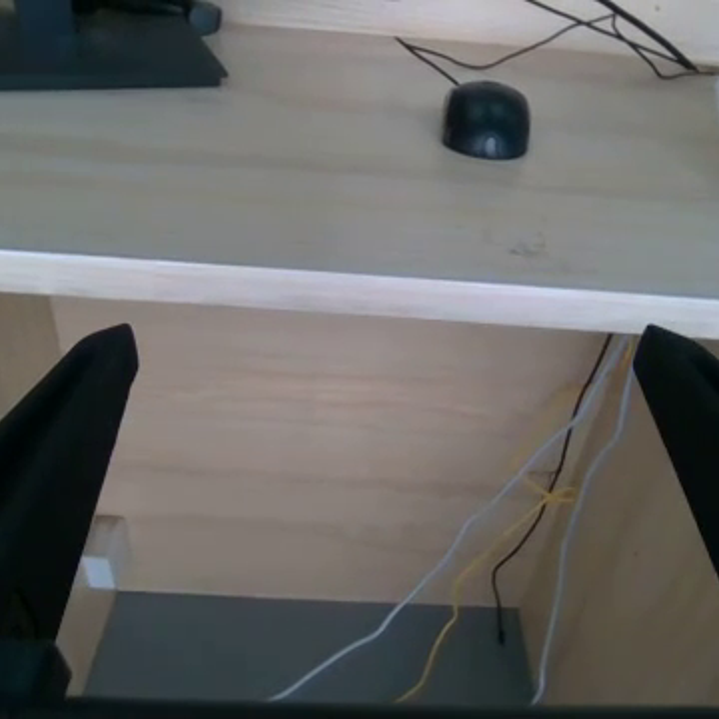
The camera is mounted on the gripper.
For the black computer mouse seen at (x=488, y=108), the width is 47mm.
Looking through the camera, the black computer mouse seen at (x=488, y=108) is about 363mm away.
